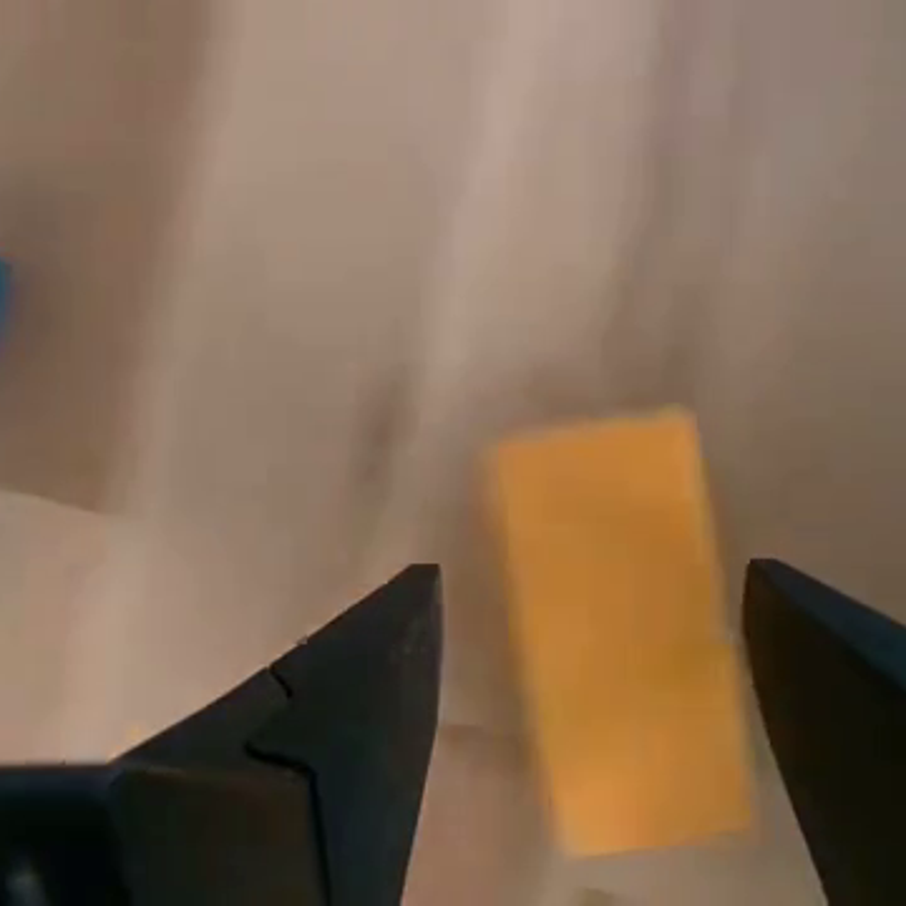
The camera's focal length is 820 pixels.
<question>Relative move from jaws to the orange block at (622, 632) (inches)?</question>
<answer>0.2in right; 0.3in down; 0.1in forward.</answer>
